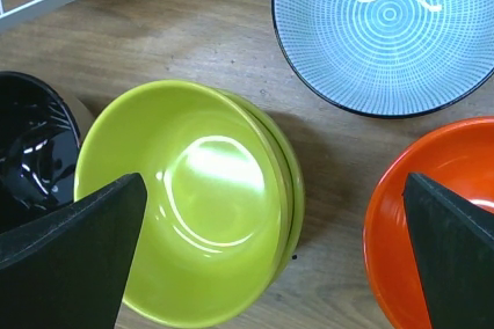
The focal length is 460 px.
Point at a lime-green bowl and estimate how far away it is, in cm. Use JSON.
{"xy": [219, 218], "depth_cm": 24.6}
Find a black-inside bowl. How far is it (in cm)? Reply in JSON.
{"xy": [5, 143], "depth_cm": 29.6}
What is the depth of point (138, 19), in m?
0.304
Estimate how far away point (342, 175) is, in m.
0.264
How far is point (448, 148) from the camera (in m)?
0.208
